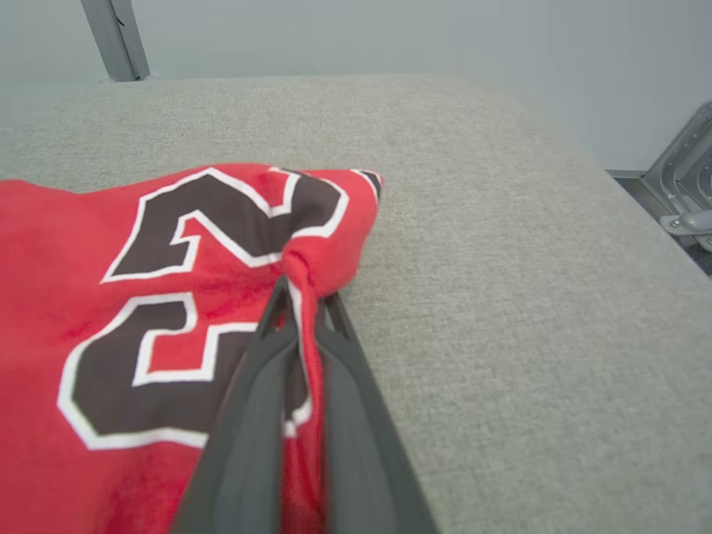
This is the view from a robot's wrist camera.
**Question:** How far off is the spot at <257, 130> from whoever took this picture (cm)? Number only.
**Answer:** 23.1

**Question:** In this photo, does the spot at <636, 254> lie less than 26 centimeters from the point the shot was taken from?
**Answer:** Yes

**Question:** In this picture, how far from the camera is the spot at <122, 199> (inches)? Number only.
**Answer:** 6.1

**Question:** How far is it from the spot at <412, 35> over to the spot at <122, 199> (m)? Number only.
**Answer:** 0.540

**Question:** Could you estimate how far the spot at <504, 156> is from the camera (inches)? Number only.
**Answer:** 9.8

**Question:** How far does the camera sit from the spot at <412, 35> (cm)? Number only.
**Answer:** 54.8

